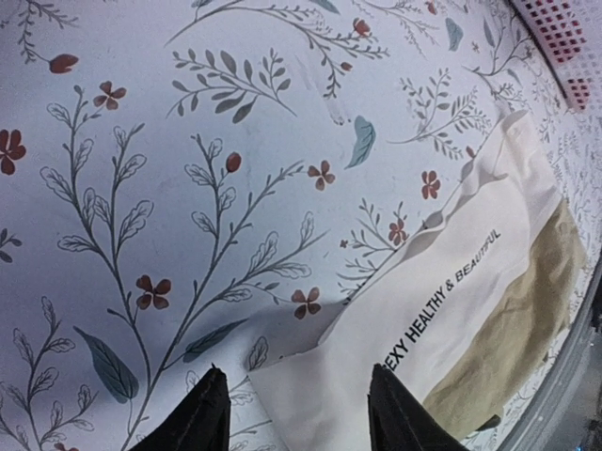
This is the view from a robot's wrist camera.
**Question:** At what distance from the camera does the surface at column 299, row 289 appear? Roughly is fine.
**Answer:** About 13 centimeters.

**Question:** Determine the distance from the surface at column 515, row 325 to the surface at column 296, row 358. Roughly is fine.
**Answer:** About 16 centimeters.

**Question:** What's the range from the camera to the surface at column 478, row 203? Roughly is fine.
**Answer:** About 18 centimeters.

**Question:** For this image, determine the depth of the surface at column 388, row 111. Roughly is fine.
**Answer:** About 15 centimeters.

